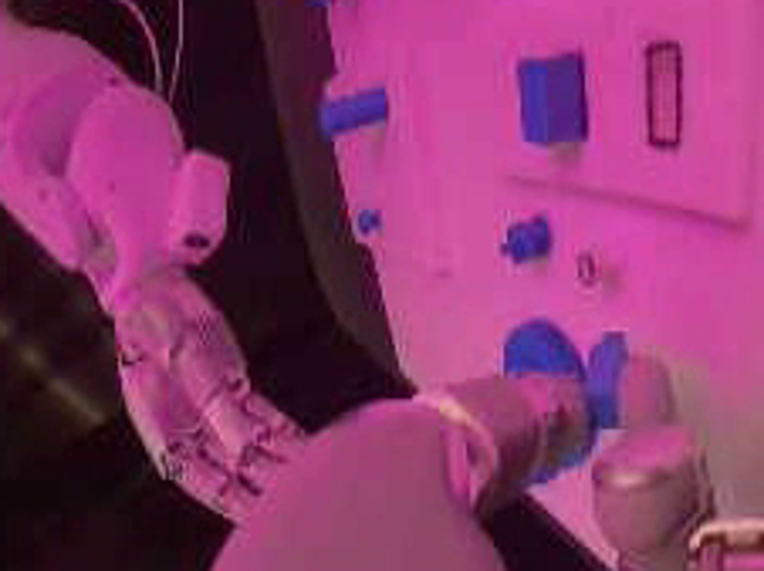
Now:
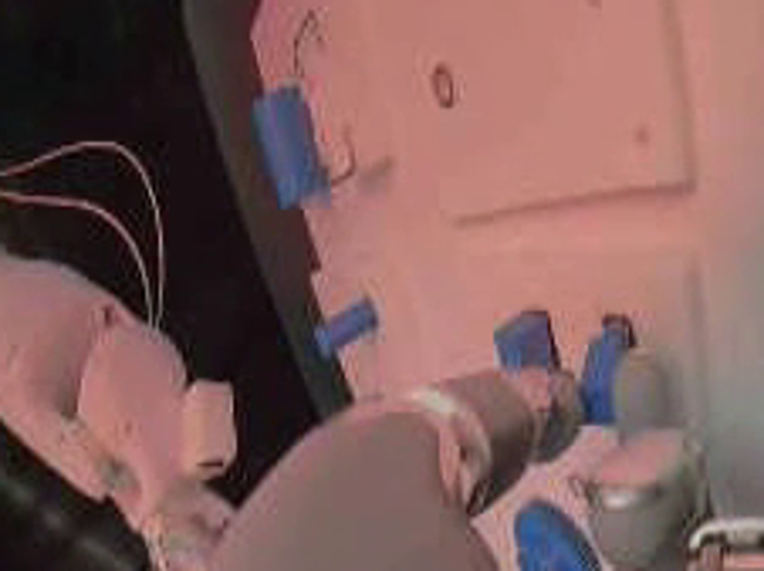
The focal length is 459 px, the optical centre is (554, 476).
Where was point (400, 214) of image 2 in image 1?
out of view
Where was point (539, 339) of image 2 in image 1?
[571, 77]
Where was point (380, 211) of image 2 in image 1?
out of view
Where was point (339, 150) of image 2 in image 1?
out of view
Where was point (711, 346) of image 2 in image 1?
out of view
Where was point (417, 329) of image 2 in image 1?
[432, 114]
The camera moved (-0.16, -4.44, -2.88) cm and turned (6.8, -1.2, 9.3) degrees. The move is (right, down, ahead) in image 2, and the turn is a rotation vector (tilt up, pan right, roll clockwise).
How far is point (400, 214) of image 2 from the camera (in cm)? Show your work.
In image 1: out of view, so can't triangulate
Depth by eye ~ 20.6 cm
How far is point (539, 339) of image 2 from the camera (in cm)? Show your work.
In image 1: (571, 77)
Lens distortion: too large to triangulate
Depth by eye ~ 16.1 cm
